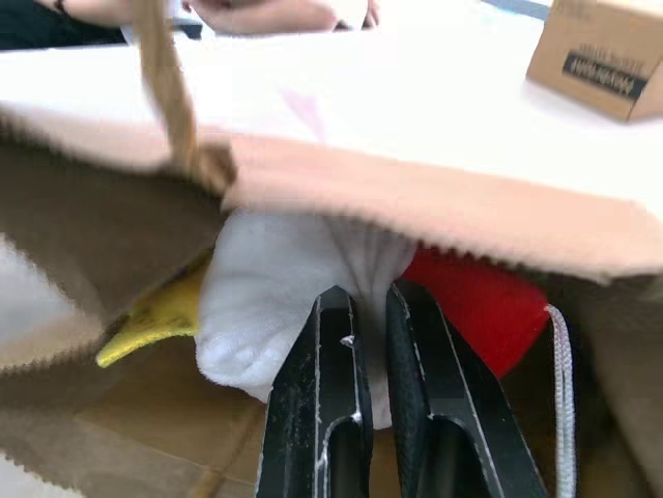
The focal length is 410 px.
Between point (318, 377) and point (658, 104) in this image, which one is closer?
point (318, 377)

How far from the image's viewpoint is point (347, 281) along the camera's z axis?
9.5cm

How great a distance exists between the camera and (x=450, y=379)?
0.06 m

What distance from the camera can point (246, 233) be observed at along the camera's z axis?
10.4 centimetres

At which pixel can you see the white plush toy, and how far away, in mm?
(291, 281), 99 mm

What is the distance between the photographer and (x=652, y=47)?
36.2 cm

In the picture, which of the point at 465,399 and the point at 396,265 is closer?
the point at 465,399

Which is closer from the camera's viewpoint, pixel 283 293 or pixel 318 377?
pixel 318 377

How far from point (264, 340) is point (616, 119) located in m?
0.44

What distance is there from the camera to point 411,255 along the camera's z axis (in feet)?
0.32

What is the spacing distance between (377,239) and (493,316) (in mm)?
33

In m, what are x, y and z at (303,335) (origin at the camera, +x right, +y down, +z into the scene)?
(-0.004, 0.016, 0.076)

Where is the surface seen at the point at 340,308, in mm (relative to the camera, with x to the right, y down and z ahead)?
(3, 12, 82)

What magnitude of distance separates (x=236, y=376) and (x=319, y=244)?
3.8cm

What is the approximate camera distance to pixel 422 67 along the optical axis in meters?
0.47

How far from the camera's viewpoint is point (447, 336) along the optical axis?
0.07 metres

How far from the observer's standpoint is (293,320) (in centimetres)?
9.8

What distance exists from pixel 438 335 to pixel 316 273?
3.6 centimetres
